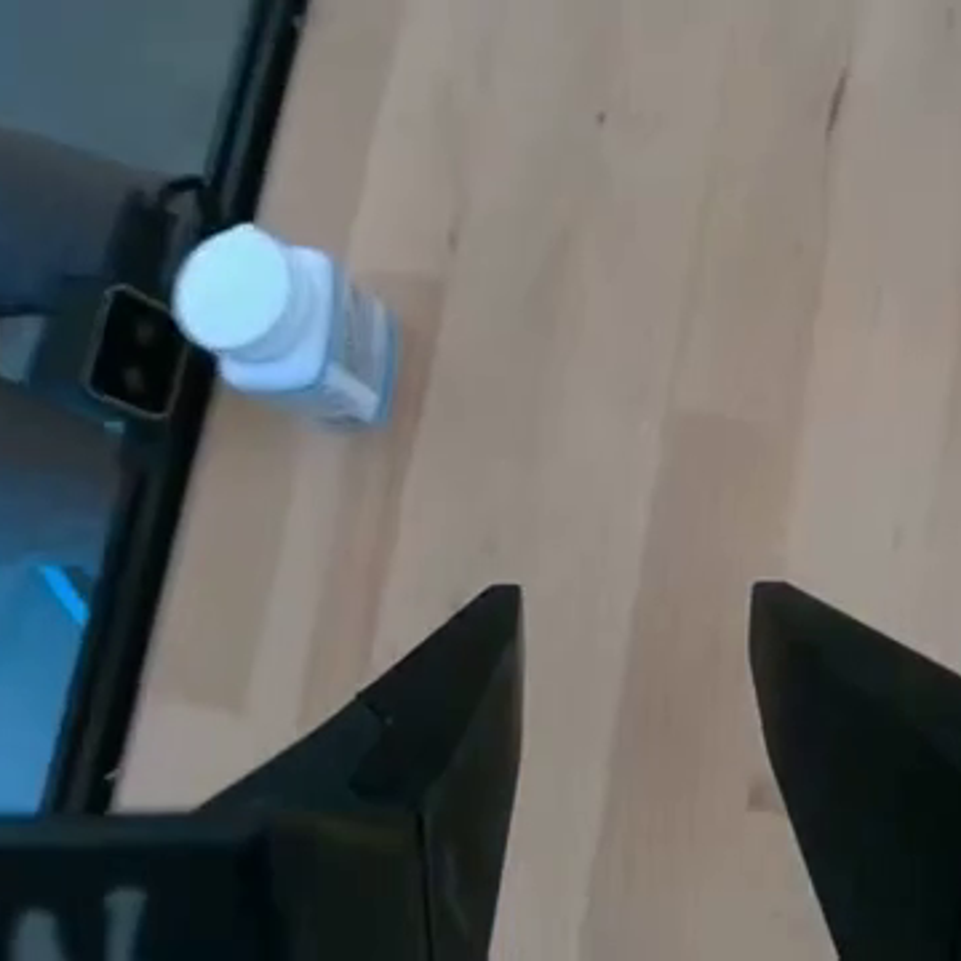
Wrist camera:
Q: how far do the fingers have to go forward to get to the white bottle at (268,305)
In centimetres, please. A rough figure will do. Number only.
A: 17
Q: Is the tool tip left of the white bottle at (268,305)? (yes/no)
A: no
